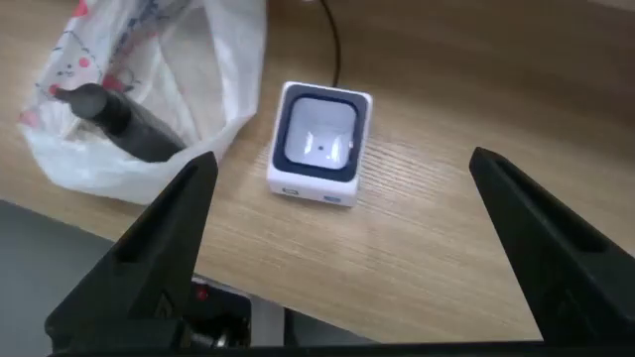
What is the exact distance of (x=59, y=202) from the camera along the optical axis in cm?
37.6

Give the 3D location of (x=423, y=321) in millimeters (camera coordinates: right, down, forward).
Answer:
(111, 149, 337)

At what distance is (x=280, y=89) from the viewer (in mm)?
398

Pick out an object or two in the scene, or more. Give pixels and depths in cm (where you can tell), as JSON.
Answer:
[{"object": "scanner", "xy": [319, 144], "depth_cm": 31.8}, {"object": "bottle", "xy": [119, 123], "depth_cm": 28.1}, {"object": "bag", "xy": [149, 109]}]

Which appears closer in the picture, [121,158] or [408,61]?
[121,158]

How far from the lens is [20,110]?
15.89 inches

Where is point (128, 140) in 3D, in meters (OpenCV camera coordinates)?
(-0.168, -0.034, 0.291)

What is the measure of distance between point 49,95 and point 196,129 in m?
0.158

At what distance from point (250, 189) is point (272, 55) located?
17.4cm

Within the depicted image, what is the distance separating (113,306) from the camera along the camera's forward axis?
0.064 metres

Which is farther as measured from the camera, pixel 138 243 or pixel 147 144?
pixel 147 144

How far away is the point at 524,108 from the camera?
38.6cm

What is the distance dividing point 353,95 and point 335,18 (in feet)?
0.532

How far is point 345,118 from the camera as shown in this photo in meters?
0.319

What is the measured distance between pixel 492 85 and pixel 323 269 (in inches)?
11.72

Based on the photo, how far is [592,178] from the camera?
1.201ft

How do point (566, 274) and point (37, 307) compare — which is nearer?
point (566, 274)

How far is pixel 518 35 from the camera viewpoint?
408mm
